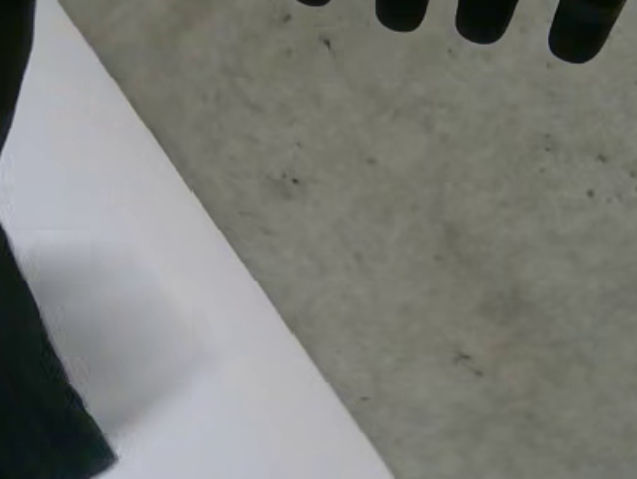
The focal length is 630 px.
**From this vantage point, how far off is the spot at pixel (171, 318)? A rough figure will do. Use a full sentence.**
The distance from the camera to the spot at pixel (171, 318) comes out to 35cm.

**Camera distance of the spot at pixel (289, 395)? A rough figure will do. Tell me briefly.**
The spot at pixel (289, 395) is at a depth of 44cm.

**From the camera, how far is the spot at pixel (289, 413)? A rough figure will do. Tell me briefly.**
The spot at pixel (289, 413) is at a depth of 42cm.

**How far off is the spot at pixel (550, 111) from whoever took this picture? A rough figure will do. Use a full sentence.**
The camera sees the spot at pixel (550, 111) at a depth of 49cm.

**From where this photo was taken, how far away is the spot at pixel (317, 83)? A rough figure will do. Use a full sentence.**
The spot at pixel (317, 83) has a depth from the camera of 52cm.

